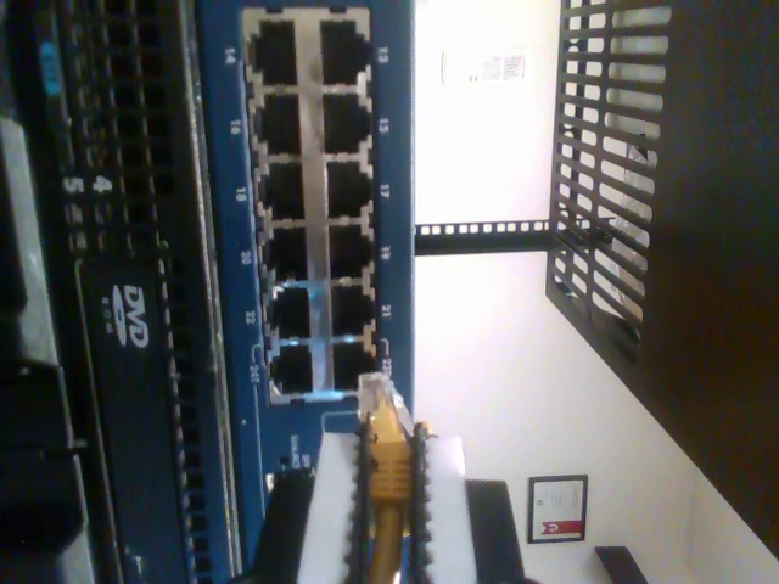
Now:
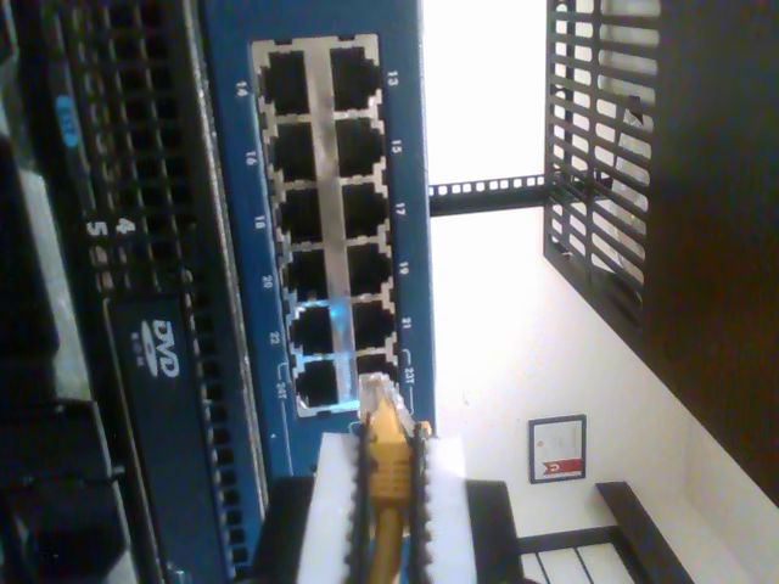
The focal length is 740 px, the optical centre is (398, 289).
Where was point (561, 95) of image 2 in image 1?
[569, 134]
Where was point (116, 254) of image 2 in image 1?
[91, 214]
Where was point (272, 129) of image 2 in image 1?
[258, 99]
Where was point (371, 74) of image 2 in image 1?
[362, 50]
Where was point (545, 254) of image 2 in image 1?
[547, 294]
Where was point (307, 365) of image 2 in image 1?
[282, 349]
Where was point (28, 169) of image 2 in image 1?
[8, 117]
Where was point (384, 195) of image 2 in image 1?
[368, 175]
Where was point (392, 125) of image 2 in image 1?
[380, 103]
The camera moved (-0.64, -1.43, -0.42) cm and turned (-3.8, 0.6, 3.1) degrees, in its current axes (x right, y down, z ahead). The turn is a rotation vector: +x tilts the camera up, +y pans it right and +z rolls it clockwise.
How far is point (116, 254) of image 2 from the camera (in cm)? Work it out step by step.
Same point in image 1: (91, 214)
Lens distortion: small
Corrected for the turn = (91, 214) rotated by (3.8, -0.6, -3.1) degrees = (74, 181)
Shift in y = 181 - 254 = -73 px
Pixels from centre = 181 - 289 = -108 px
Depth = (focal length · move down - pixels from centre · move ahead) / shift = (740 · (-1.43) - (-108) · (-0.42)) / (-73) = (-1058.2 - 45.36) / (-73) = -1103.56 / (-73) = 15.1 cm
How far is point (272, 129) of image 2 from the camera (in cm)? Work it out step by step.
Same point in image 1: (258, 99)
Lens distortion: small
Corrected for the turn = (258, 99) rotated by (3.8, -0.6, -3.1) degrees = (236, 54)
Shift in y = 54 - 129 = -75 px
Pixels from centre = 54 - 289 = -235 px
Depth = (focal length · move down - pixels from centre · move ahead) / shift = (740 · (-1.43) - (-235) · (-0.42)) / (-75) = (-1058.2 - 98.7) / (-75) = -1156.9 / (-75) = 15.4 cm
